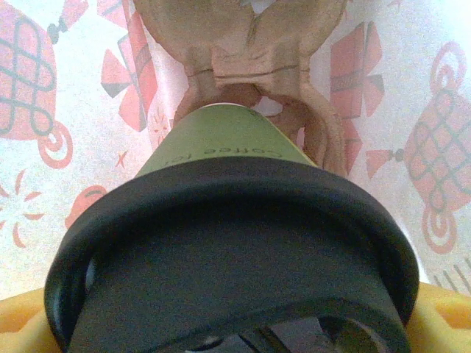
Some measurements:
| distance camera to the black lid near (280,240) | 0.06 m |
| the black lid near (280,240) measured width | 0.03 m |
